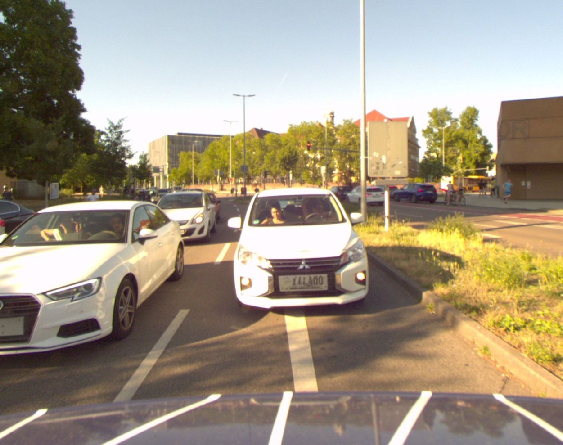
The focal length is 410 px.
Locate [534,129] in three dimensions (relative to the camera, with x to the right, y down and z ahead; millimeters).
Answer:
(18469, -6799, 28958)

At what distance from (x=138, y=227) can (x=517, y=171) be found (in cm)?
3483

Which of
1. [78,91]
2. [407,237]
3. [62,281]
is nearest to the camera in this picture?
[62,281]

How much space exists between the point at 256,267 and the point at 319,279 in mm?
728

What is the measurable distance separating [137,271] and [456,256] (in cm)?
642

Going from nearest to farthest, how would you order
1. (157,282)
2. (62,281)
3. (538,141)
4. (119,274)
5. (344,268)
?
(62,281)
(119,274)
(344,268)
(157,282)
(538,141)

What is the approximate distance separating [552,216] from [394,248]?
14083 millimetres

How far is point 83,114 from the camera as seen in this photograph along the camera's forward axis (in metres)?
32.2

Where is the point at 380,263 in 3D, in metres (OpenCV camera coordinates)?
(1.89, 0.75, 7.79)

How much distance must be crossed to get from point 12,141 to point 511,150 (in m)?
35.6

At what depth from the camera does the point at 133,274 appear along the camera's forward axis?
481 cm

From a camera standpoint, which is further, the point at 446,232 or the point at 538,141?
the point at 538,141

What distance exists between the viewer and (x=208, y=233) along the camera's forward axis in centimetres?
1166

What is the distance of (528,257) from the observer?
30.6 ft

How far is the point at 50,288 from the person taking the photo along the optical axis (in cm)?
386

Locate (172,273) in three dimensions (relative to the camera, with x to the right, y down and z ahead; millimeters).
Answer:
(-1707, 777, 6576)

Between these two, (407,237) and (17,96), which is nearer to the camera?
(407,237)

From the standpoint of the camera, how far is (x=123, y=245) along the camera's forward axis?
4.92 meters

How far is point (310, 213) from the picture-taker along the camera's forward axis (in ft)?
21.9

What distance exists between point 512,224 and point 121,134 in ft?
91.5

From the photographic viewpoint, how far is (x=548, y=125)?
93.7 ft

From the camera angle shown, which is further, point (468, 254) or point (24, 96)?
point (24, 96)

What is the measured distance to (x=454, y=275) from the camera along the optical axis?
6972mm
